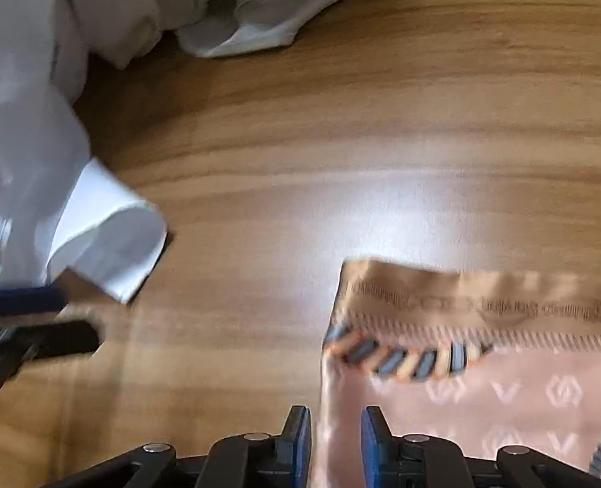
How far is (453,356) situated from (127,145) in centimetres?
35.9

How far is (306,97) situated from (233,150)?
0.242 feet

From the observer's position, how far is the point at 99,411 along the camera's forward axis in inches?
12.01

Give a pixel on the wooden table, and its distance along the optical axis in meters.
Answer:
(471, 139), 0.298 meters

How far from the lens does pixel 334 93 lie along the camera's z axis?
36.1 cm

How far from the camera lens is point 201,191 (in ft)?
1.172

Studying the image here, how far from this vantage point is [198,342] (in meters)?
0.301

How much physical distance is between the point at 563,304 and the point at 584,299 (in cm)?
1.2

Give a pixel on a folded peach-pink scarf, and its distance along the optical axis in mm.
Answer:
(563, 379), 183 mm

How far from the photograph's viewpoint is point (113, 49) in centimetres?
43.0

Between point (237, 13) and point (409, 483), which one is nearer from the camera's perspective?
point (409, 483)

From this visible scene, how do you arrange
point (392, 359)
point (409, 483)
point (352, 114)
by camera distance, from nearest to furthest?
point (409, 483) < point (392, 359) < point (352, 114)

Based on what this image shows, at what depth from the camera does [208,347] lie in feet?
0.971

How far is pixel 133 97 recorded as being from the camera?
1.508ft

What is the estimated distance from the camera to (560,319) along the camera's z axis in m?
0.198

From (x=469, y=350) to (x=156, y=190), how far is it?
28.2 cm

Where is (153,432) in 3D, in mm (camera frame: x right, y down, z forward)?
(-101, 124, 280)

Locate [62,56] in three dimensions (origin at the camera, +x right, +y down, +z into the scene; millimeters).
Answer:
(-232, -187, 377)

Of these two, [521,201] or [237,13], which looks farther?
[237,13]
